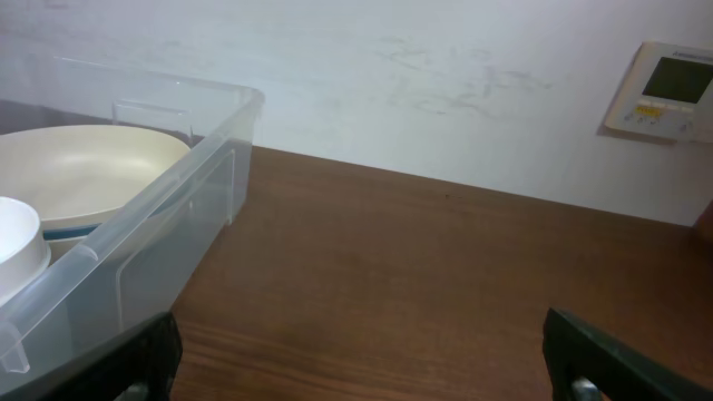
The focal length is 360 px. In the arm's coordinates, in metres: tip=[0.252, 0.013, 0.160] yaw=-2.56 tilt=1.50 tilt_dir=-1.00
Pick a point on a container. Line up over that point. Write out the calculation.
Container: at (115, 283)
Spot straight below the gripper: below the picture
Gap right in the picture: about -0.123 m
Gap up in the picture: about 0.087 m
Picture right, in the arm's axes = (cos(yaw), sin(yaw)) = (cos(-2.56), sin(-2.56)) = (-0.836, -0.549)
Picture up, in the arm's axes = (-sin(yaw), cos(yaw)) = (0.549, -0.836)
Move = gap right * picture right + gap up * picture up = -0.123 * (-0.836, -0.549) + 0.087 * (0.549, -0.836) = (0.151, -0.005) m
Goal = tip + move = (0.252, 0.013) + (0.151, -0.005) = (0.403, 0.008) m
Distance to move = sqrt(0.151^2 + (-0.005)^2) = 0.151 m
Already lined up (within 0.02 m)? 0.151 >= 0.02, so no
